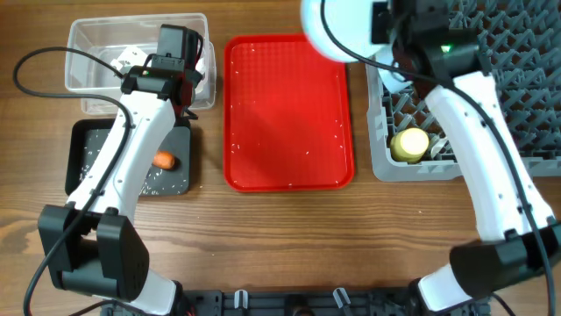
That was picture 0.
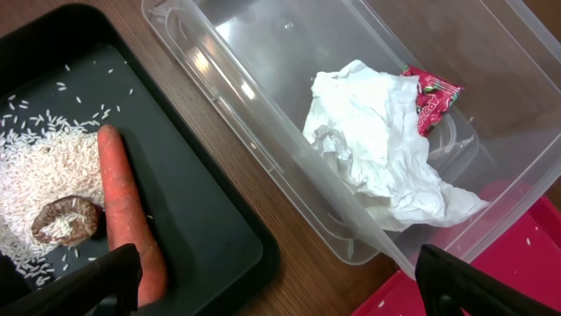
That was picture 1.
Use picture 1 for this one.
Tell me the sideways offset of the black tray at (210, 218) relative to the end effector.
6.1 centimetres left
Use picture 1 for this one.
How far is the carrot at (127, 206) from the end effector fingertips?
17.1 centimetres
